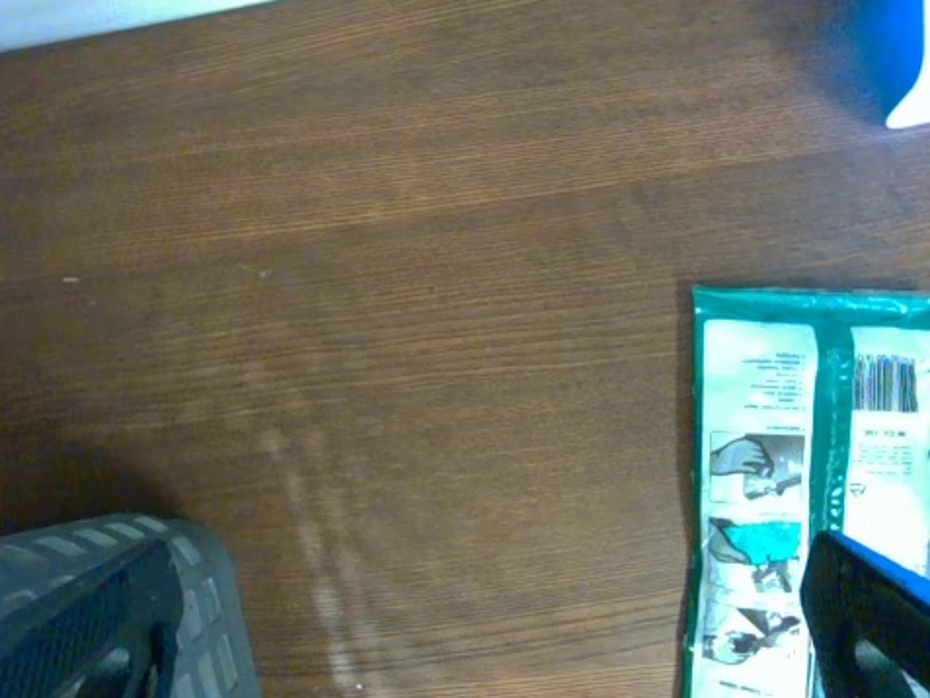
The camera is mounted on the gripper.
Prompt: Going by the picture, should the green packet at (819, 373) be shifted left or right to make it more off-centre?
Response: right

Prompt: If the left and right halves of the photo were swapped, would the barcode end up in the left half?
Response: yes

